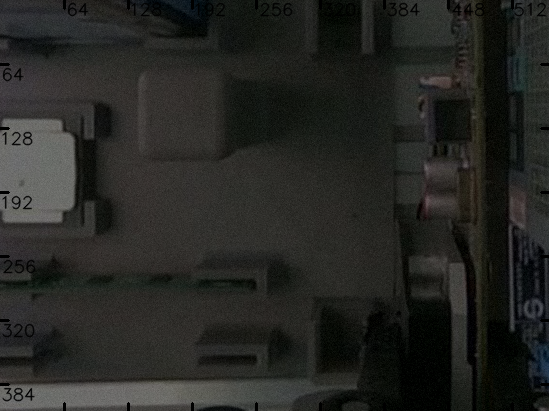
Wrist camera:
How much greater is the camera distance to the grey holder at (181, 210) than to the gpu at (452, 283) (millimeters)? 259 millimeters
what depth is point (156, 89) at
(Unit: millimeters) 245 millimeters
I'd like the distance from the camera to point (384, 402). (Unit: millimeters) 112 millimeters
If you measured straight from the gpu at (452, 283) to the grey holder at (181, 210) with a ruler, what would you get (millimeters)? 270 millimeters
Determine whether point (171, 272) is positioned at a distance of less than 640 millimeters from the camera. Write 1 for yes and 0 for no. 1
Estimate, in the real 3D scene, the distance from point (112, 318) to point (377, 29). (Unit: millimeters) 196 millimeters
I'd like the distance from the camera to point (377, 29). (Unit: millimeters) 371 millimeters
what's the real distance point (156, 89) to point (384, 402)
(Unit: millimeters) 157 millimeters
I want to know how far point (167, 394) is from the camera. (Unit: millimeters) 410 millimeters
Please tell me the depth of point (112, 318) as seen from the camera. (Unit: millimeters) 405 millimeters
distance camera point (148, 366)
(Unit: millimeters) 405 millimeters
